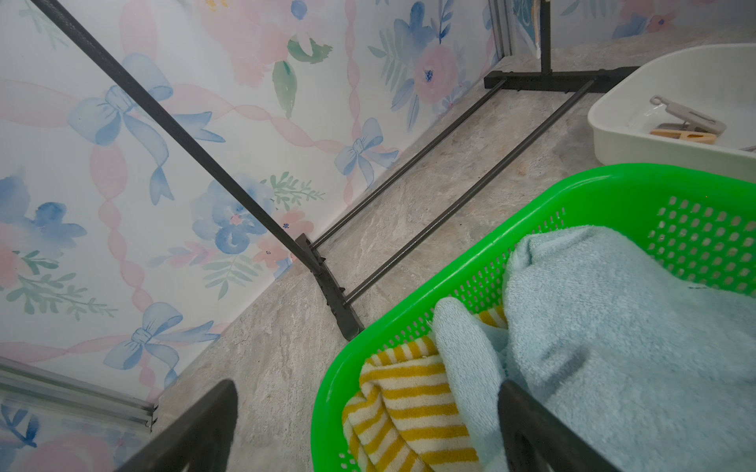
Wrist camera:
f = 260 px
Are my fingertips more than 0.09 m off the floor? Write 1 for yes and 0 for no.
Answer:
1
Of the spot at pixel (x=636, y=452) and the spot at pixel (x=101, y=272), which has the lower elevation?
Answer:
the spot at pixel (x=636, y=452)
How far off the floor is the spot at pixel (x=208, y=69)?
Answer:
0.333 m
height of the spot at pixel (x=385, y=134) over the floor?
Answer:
0.050 m
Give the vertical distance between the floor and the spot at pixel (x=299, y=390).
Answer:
0.000 m
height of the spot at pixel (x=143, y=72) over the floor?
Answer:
0.374 m
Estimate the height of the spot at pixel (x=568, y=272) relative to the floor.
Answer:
0.117 m
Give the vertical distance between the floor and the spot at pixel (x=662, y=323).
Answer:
0.115 m
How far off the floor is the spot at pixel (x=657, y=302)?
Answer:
0.115 m
